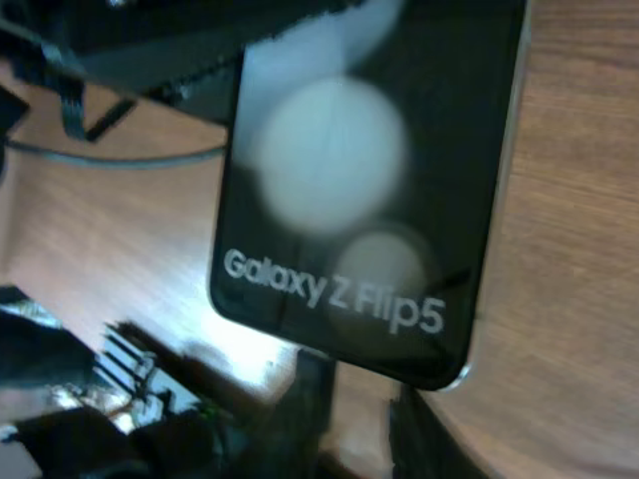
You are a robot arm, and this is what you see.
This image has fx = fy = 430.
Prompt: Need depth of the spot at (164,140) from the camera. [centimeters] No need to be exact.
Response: Around 49 cm.

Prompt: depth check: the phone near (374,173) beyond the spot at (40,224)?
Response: no

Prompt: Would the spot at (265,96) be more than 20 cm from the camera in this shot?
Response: no

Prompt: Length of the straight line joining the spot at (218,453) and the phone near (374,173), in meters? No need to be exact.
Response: About 0.35 m.

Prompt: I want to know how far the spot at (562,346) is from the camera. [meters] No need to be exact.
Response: It's roughly 0.24 m from the lens.

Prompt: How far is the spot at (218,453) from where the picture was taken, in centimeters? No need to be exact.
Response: That's 37 cm.

